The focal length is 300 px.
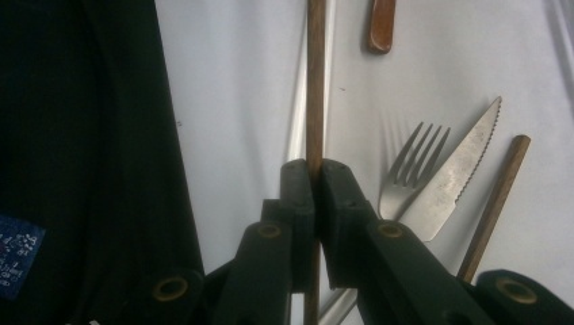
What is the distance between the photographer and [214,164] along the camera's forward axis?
167 millimetres

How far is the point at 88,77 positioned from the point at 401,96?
0.196 meters

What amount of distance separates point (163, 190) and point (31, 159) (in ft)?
0.276

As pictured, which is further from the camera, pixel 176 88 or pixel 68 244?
pixel 68 244

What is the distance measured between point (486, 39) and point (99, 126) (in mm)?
254

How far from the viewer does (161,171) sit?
0.171 meters

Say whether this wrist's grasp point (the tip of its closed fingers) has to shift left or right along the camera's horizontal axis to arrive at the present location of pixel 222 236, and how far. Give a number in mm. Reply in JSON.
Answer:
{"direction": "left", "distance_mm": 45}

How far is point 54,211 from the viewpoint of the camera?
18.2cm

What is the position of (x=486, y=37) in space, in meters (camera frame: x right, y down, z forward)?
(0.127, -0.079, 0.185)

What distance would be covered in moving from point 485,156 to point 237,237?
0.158m

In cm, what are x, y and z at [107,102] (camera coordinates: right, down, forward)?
(-11.7, -3.9, 19.1)

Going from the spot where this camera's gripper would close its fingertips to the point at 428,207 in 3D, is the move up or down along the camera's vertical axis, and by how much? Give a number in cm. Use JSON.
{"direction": "down", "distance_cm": 1.9}

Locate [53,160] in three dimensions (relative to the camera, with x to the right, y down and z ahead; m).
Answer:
(-0.143, -0.001, 0.179)

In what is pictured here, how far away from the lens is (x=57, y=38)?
0.179m

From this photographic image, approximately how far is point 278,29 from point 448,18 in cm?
10.8

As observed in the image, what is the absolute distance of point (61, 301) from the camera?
188mm

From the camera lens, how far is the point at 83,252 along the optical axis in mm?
193

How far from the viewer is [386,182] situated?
0.174 metres

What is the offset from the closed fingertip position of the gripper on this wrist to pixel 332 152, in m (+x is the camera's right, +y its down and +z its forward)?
(0.018, -0.012, 0.061)

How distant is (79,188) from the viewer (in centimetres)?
18.6

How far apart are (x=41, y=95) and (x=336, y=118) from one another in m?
0.177

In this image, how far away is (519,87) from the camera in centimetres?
18.5

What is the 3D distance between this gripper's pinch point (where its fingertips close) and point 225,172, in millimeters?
70
